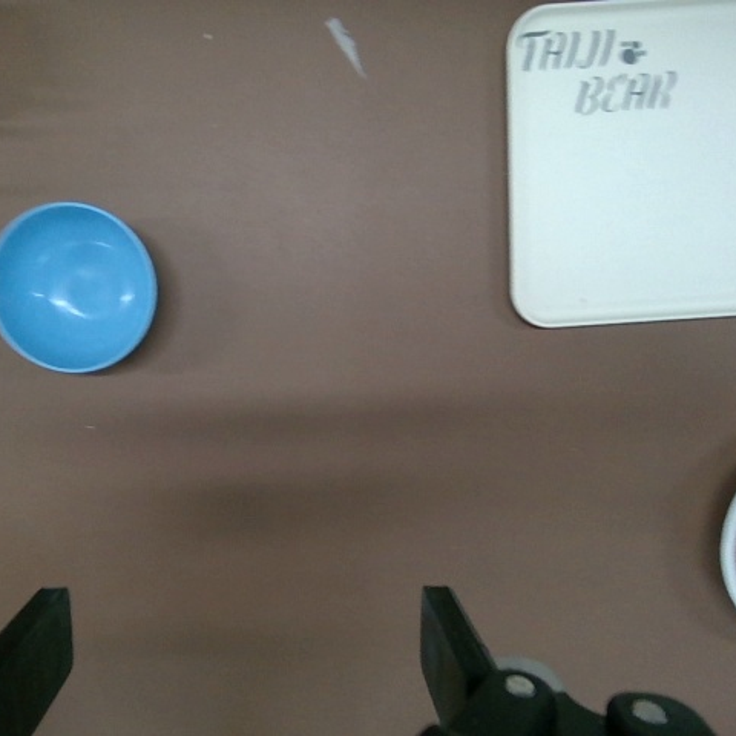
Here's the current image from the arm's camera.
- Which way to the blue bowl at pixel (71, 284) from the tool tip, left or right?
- Left
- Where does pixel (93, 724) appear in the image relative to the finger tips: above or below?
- Below
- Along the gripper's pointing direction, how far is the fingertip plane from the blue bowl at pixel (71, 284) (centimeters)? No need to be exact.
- Around 35 centimeters
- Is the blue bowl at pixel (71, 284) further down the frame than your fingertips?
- No
